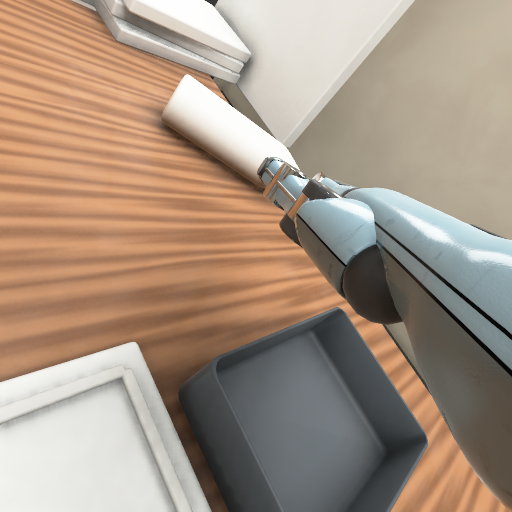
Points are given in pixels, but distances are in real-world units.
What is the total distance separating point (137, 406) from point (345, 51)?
58.2cm

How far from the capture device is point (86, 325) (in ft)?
0.797

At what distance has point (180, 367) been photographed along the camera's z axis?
10.50 inches

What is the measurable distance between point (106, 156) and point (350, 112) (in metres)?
2.029

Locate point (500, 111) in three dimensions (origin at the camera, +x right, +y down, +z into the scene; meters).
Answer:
(1.123, -0.664, 1.648)

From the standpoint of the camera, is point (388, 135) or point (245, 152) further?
point (388, 135)

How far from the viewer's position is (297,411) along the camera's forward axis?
0.306m

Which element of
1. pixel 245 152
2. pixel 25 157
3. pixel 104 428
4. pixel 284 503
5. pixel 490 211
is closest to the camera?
pixel 104 428

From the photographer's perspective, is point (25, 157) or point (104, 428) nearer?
point (104, 428)

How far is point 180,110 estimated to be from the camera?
42.7 centimetres

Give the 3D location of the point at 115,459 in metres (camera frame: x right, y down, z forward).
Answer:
(-0.076, 0.110, 0.194)

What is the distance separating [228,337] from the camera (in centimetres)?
31.2

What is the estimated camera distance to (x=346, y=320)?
1.163 feet

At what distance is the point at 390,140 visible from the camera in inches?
77.79

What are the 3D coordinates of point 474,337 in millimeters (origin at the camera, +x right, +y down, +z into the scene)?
(37, 14, 61)

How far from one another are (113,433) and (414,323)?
0.616ft

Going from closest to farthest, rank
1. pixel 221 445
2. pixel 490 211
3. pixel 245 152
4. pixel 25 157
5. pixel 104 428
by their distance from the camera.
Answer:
pixel 104 428
pixel 221 445
pixel 25 157
pixel 245 152
pixel 490 211

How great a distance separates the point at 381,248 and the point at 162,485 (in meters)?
0.185

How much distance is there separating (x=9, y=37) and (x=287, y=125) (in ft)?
1.364

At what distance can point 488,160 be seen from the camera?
1.694 metres

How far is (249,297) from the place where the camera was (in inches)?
14.19

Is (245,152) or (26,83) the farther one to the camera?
(245,152)

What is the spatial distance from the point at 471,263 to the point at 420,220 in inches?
1.15
